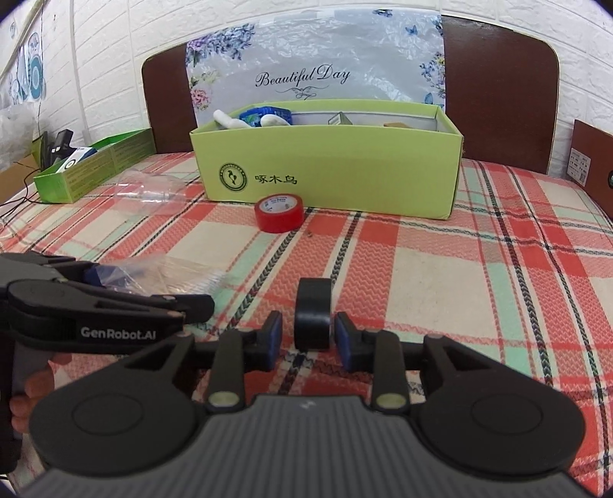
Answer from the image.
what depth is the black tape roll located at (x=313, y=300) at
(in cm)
13.3 centimeters.

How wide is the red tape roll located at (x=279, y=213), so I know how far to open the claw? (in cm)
4.5 centimeters.

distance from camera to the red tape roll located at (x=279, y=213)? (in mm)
252 millimeters.

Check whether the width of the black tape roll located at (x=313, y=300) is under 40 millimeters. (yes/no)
Yes.

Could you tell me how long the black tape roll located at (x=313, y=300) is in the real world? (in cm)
3.6 centimeters.

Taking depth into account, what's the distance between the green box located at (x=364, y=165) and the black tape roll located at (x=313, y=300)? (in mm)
158 millimeters.

